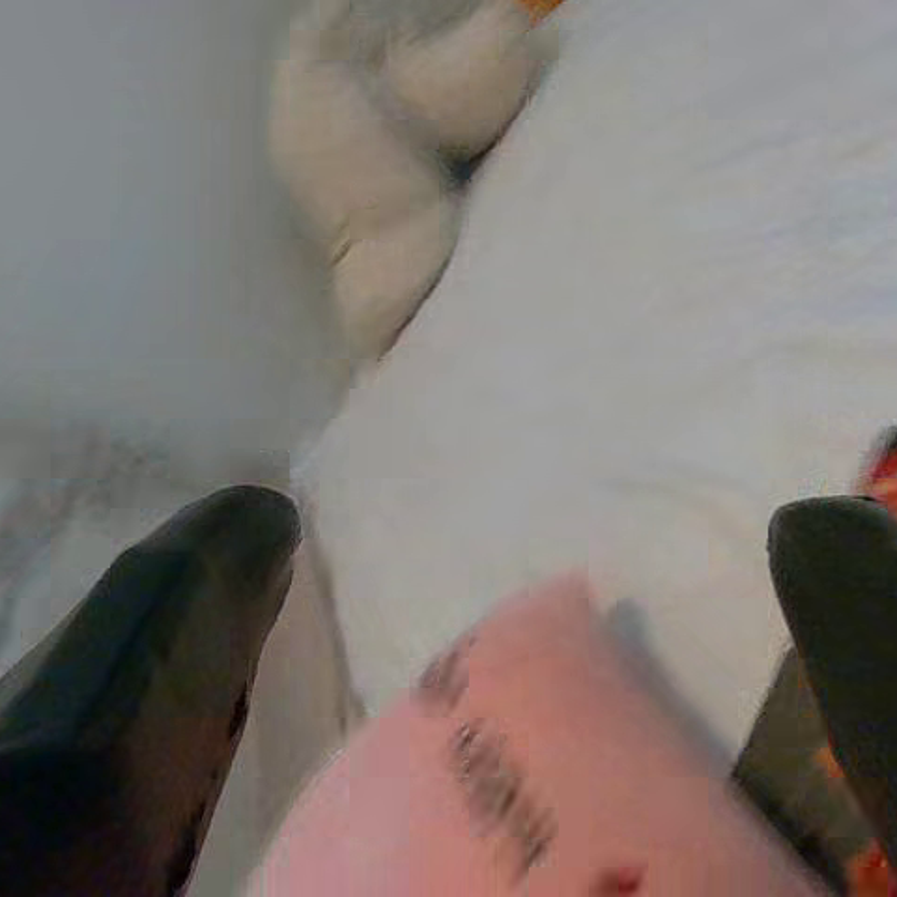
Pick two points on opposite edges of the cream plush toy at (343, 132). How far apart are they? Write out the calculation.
True size ~ 24.1 cm
Edges: (271, 97), (454, 186)
Size in pixels = sqrt((454 - 271)**2 + (186 - 97)**2) = 203 px
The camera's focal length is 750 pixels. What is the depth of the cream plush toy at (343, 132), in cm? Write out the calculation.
Depth = focal length * true size / size in pixels = 750 * 24.1 / 203 = 89.0 cm
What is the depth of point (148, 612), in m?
0.067
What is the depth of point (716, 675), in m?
0.298
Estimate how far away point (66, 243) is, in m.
0.874
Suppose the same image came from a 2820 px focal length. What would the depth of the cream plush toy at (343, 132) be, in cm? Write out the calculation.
Depth = focal length * true size / size in pixels = 2820 * 24.1 / 203 = 334.8 cm
